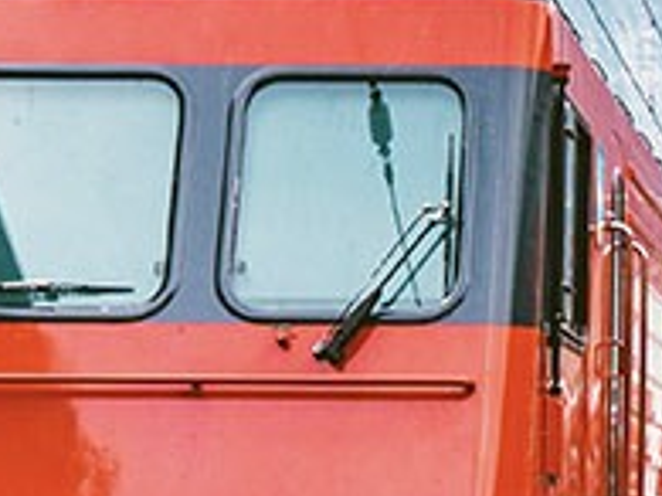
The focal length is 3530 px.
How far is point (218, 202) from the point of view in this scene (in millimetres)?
6952

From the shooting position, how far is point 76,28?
7.12 meters

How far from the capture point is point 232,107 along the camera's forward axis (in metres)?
7.02

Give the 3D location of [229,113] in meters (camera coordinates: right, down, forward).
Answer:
(-0.19, -0.26, 7.01)

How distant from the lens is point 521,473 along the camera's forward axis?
6.85 metres

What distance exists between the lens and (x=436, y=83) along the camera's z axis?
7.00 meters

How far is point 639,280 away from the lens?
9261mm

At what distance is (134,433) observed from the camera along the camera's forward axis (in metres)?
6.88

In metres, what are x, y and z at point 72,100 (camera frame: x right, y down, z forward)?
(-0.49, -0.29, 7.08)

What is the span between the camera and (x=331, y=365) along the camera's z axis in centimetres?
683

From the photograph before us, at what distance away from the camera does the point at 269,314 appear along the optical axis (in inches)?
272
